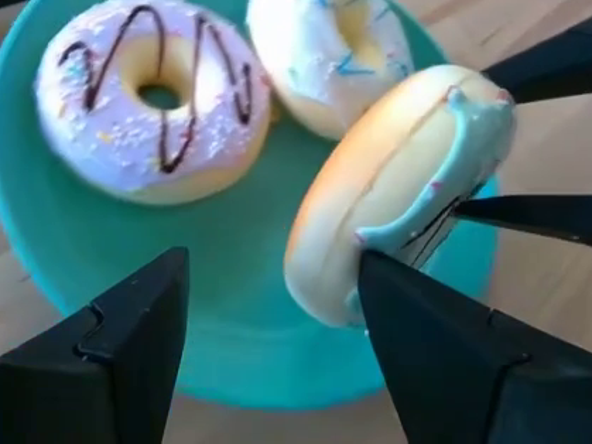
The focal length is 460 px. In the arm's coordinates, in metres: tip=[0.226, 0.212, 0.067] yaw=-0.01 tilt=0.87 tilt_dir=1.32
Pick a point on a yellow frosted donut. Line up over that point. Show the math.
Yellow frosted donut: pixel (396, 193)
Where the gripper would land: (277, 280)
Gap right in the image: about 0.019 m
Gap up in the image: about 0.012 m
Image right, in the arm's axes = (cos(yaw), sin(yaw)) = (cos(-0.01), sin(-0.01)) = (1.000, -0.010)
Image up, in the arm's axes = (-sin(yaw), cos(yaw)) = (0.010, 1.000)
Move = gap right * image right + gap up * image up = 0.019 * (1.000, -0.010) + 0.012 * (0.010, 1.000) = (0.019, 0.012) m
Goal = tip + move = (0.226, 0.212) + (0.019, 0.012) = (0.245, 0.224) m
Distance to move = sqrt(0.019^2 + 0.012^2) = 0.022 m
Lined up before moving (within 0.02 m)? 0.022 >= 0.02, so no
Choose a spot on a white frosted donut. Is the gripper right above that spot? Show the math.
White frosted donut: pixel (332, 37)
Where the gripper would land: (277, 280)
Gap right in the image: about 0.026 m
Gap up in the image: about 0.093 m
Image right, in the arm's axes = (cos(yaw), sin(yaw)) = (cos(-0.01), sin(-0.01)) = (1.000, -0.010)
Image up, in the arm's axes = (-sin(yaw), cos(yaw)) = (0.010, 1.000)
Move = gap right * image right + gap up * image up = 0.026 * (1.000, -0.010) + 0.093 * (0.010, 1.000) = (0.027, 0.093) m
Goal = tip + move = (0.226, 0.212) + (0.027, 0.093) = (0.253, 0.305) m
Distance to move = sqrt(0.027^2 + 0.093^2) = 0.097 m
Lined up (within 0.02 m)? 0.097 >= 0.02, so no
